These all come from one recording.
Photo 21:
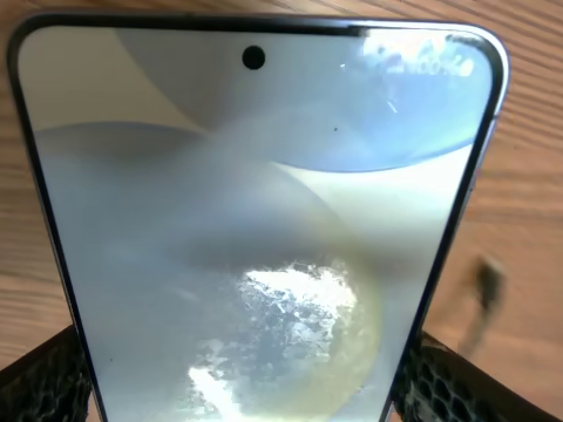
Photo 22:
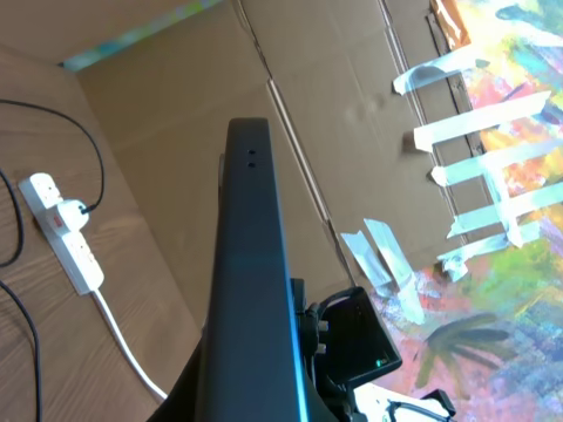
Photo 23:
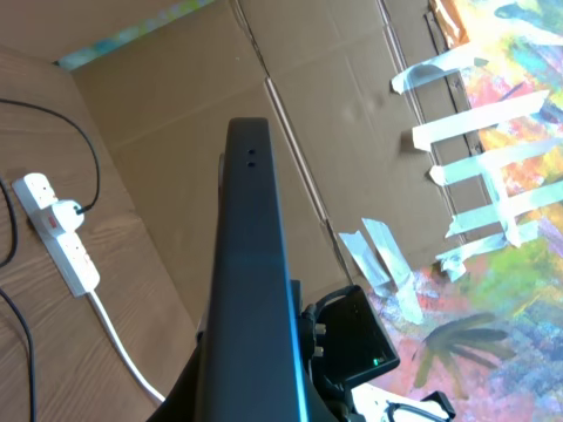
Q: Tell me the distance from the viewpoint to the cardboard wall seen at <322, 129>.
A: I'd estimate 95.6 cm.
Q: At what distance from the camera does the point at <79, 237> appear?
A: The depth is 66.7 cm.
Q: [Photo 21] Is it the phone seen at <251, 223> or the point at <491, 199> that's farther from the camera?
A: The farther one is the point at <491, 199>.
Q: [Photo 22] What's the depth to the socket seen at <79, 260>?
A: About 59.2 cm from the camera.
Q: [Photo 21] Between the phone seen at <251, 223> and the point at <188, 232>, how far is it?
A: It's about 1.2 cm.
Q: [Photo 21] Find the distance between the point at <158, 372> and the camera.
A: Close to 8.5 cm.
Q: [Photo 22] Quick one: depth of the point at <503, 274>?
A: It's roughly 105.7 cm from the lens.
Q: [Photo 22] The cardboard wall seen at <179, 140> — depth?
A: Roughly 96.2 cm from the viewpoint.
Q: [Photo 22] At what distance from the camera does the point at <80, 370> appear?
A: It's 53.1 cm away.
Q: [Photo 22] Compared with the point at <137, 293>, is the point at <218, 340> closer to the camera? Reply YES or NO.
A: YES
